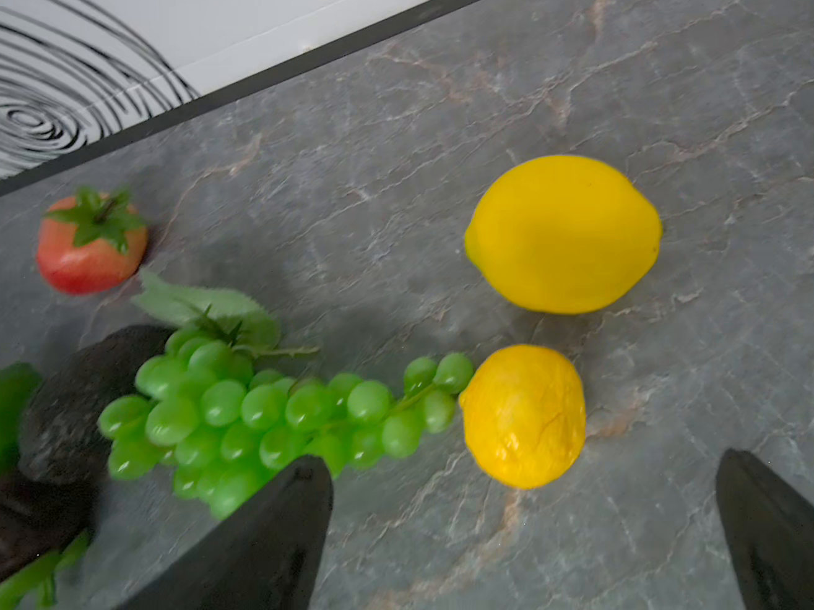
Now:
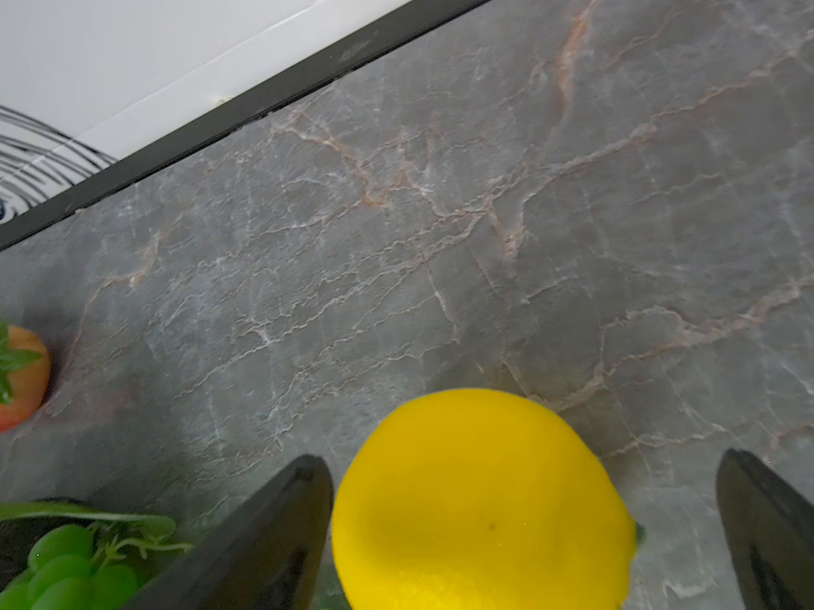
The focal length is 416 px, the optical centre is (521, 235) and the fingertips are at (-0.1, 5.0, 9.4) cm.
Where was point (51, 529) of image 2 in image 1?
[180, 328]
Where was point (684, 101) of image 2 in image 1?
[674, 28]
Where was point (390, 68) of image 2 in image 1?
[467, 15]
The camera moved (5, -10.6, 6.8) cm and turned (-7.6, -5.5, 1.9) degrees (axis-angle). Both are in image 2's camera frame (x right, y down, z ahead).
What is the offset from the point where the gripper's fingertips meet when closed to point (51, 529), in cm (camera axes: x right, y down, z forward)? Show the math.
Match in image 1: (180, 328)
Lens distortion: small
Corrected for the turn = (180, 328) rotated by (7.6, 5.5, -1.9) degrees = (250, 277)
Disparity in y = 277 - 529 = -252 px
Pixels from centre = 277 - 235 = 42 px
Depth = (focal length · move down - pixels from centre · move ahead) / disparity = (416 · (-10.6) - 42 · 6.8) / (-252) = (-4409.6 - 285.6) / (-252) = -4695.2 / (-252) = 18.6 cm
Right of the camera ≈ -21.1 cm
Down from the camera ≈ 12.3 cm
From the fingertips = (right, down, depth) - fingertips = (-21.1, 12.3, 18.6) - (-0.1, 5.0, 9.4) = (-21.0, 7.3, 9.2) cm
Between the fingers? no
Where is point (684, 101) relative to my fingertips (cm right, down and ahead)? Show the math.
Match in image 1: (674, 28)
Lens distortion: small, but non-square pixels can throw off triangulation
Depth by eye ≈ 15.7 cm
Right of the camera ≈ 6.1 cm
Down from the camera ≈ -4.8 cm
From the fingertips = (right, down, depth) - fingertips = (6.1, -4.8, 15.7) - (-0.1, 5.0, 9.4) = (6.2, -9.8, 6.3) cm
Between the fingers? no
